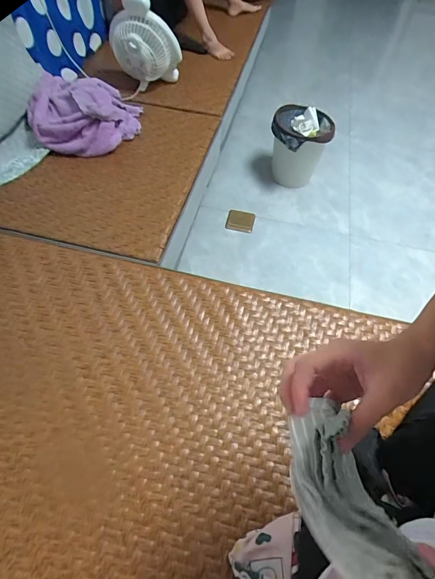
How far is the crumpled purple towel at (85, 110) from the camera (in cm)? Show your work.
Endpoints: (26, 112), (142, 112)
True span ~ 36.5 cm
Span in the image = 142 - 26 = 116 px
Focal length ~ 350 px
Distance = focal length * true span / span in the image = 350 * 36.5 / 116 = 110.1 cm
